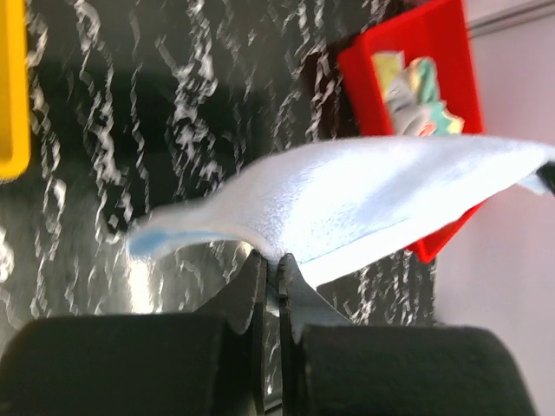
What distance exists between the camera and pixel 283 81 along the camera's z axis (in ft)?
1.698

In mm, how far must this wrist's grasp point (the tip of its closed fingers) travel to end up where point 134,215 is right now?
327

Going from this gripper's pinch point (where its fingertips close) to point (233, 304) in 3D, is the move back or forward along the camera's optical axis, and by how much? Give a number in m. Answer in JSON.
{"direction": "back", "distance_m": 0.068}

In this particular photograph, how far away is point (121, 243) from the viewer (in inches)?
16.46

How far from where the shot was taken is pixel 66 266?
1.271 feet

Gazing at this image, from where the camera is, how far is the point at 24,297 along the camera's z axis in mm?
369

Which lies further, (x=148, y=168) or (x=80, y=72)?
(x=148, y=168)

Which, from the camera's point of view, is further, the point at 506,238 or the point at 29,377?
the point at 506,238

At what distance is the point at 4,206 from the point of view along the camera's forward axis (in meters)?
0.349

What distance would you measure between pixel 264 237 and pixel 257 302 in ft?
0.199

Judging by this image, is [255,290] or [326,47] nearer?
[255,290]

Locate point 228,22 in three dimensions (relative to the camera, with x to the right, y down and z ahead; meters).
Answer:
(-0.069, -0.257, 0.457)

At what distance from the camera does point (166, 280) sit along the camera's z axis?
0.456 metres

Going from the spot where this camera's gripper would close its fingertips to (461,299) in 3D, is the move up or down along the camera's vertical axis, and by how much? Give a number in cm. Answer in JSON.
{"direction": "down", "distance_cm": 20.8}

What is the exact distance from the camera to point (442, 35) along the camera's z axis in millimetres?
670

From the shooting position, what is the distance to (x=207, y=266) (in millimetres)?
488

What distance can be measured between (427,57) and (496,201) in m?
0.360

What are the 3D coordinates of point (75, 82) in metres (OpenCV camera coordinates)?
(-0.224, -0.142, 0.369)

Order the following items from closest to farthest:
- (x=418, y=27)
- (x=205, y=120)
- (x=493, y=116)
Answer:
1. (x=205, y=120)
2. (x=418, y=27)
3. (x=493, y=116)

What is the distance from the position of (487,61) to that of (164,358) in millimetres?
933

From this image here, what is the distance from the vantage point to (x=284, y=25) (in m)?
0.506

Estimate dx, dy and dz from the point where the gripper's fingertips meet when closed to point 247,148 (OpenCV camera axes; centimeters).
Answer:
(-4.4, -11.2, 35.0)

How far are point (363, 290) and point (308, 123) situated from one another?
1.171ft

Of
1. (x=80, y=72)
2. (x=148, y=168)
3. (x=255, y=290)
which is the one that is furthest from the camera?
(x=148, y=168)

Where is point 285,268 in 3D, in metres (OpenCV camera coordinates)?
(0.002, 0.019, 0.112)

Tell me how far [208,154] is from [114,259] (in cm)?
18.2

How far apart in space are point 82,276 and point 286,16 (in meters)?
0.457
